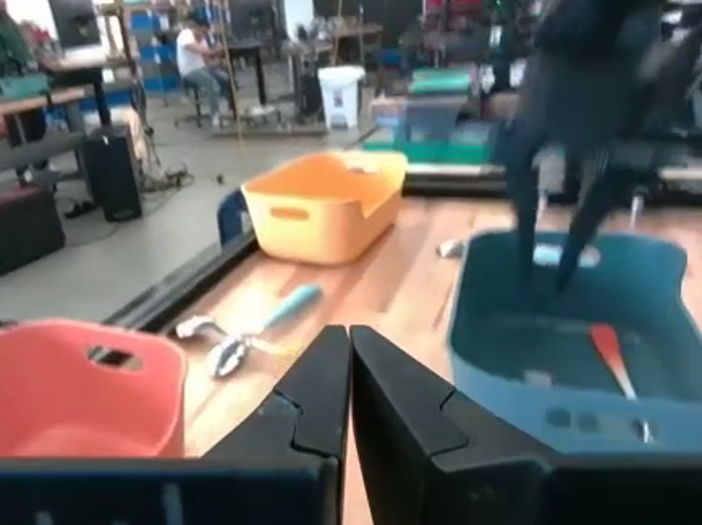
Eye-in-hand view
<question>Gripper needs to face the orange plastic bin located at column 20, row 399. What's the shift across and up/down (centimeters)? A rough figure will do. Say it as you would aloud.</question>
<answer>Left: nineteen centimetres, down: fourteen centimetres.</answer>
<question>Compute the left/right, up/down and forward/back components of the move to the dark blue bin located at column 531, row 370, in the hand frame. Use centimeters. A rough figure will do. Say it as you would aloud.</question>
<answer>Right: fifteen centimetres, down: fourteen centimetres, forward: twenty-two centimetres.</answer>
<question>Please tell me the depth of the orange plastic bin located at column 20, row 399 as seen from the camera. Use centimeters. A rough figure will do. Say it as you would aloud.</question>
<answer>Thirty-three centimetres.</answer>
